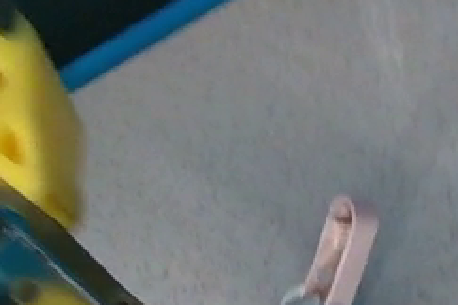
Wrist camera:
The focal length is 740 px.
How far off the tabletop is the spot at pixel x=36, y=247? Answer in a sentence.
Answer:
Its height is 209 mm.
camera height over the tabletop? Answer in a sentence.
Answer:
It's 281 mm up.
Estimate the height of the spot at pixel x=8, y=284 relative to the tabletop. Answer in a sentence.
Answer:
Its height is 206 mm.
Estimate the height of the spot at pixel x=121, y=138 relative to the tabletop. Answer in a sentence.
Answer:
It's 0 mm up.
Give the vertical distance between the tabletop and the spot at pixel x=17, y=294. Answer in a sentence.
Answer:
It's 204 mm up.
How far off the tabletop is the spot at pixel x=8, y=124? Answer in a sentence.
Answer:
It's 226 mm up.
